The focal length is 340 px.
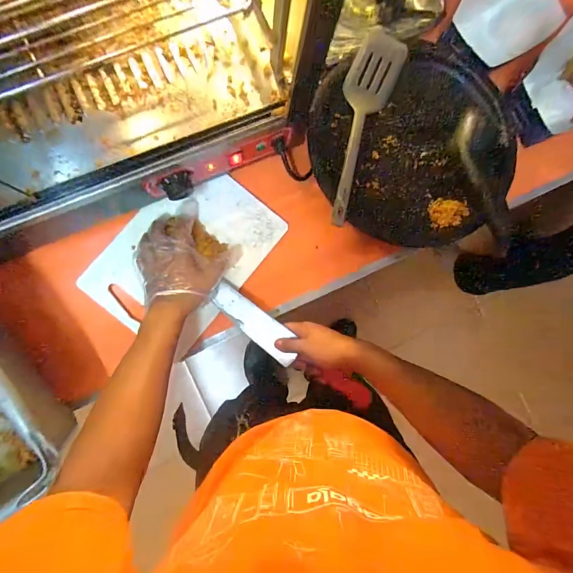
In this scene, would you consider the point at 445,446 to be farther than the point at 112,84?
No

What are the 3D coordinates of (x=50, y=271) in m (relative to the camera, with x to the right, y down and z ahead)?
(-0.383, -0.025, 0.559)

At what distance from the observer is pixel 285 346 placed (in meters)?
0.541

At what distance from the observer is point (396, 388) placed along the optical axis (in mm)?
470

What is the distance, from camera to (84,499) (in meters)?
0.327

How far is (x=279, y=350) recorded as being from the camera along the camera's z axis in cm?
55.2

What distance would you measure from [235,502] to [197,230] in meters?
0.396

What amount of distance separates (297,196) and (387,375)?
1.072ft

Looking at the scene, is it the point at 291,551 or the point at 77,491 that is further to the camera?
the point at 77,491

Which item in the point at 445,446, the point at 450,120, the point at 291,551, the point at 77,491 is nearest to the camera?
the point at 291,551

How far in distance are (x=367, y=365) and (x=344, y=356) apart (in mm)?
36

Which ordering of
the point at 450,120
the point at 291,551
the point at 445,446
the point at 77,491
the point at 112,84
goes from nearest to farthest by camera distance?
the point at 291,551, the point at 77,491, the point at 445,446, the point at 112,84, the point at 450,120

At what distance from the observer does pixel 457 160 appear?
0.569m

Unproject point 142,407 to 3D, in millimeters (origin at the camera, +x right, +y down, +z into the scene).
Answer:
(-170, 143, 406)

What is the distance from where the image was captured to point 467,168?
0.561 meters

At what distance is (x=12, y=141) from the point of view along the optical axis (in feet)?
1.494

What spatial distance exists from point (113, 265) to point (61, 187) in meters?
0.159

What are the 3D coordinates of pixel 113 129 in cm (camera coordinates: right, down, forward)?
(-23.3, -21.2, 46.4)

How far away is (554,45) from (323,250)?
21.26 inches

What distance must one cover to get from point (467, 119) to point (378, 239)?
239mm

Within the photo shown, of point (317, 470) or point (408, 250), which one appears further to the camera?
point (408, 250)

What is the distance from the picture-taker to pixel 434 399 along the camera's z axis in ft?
1.438

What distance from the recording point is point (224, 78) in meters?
0.481
